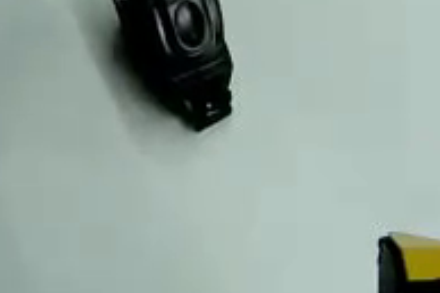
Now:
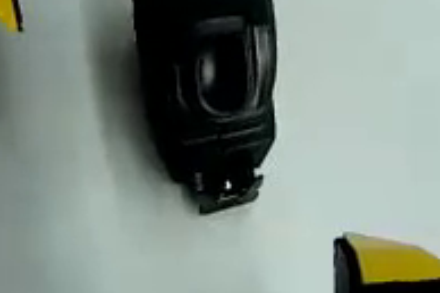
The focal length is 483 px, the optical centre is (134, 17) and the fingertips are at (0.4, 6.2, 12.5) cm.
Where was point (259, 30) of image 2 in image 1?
out of view
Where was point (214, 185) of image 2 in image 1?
[200, 107]
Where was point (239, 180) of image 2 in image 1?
[217, 100]
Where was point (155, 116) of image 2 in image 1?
[144, 72]
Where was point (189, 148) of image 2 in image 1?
[177, 83]
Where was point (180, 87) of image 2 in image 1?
[163, 35]
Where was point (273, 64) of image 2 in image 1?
[219, 16]
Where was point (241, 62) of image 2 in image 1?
[199, 15]
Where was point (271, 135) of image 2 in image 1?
[229, 63]
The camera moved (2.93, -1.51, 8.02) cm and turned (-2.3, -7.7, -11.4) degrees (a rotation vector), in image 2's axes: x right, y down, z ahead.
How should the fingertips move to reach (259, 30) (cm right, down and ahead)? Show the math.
In image 1: out of view, so can't triangulate
Depth ≈ 14.7 cm
Right of the camera = (x - centre x) · depth / focal length = (259 - 134) · 14.7 / 483 = 3.8 cm
Down from the camera = (y - centre y) · depth / focal length = (30 - 17) · 14.7 / 483 = 0.4 cm
Offset = (right, down, depth) - fingertips = (3.8, 0.4, 14.7) - (0.4, 6.2, 12.5) = (3.4, -5.8, 2.2) cm
Would closing now pinch that exact spot? no
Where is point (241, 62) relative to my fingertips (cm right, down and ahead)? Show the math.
In image 1: (199, 15)
Lens distortion: small
Corrected for the turn = (199, 15) rotated by (2.3, 7.7, 11.4) degrees = (267, 15)
Disparity in y = 15 - 62 = -47 px
Pixels from centre = 15 - 17 = -2 px
Depth = (focal length · move down - pixels from centre · move ahead) / disparity = (483 · (-1.51) - (-2) · 8.02) / (-47) = (-729.33 - (-16.04)) / (-47) = -713.29 / (-47) = 15.2 cm
Right of the camera = (x - centre x) · depth / focal length = (241 - 134) · 15.2 / 483 = 3.4 cm
Down from the camera = (y - centre y) · depth / focal length = (62 - 17) · 15.2 / 483 = 1.4 cm
Offset = (right, down, depth) - fingertips = (3.4, 1.4, 15.2) - (0.4, 6.2, 12.5) = (3.0, -4.8, 2.7) cm
Would closing now pinch that exact spot? no
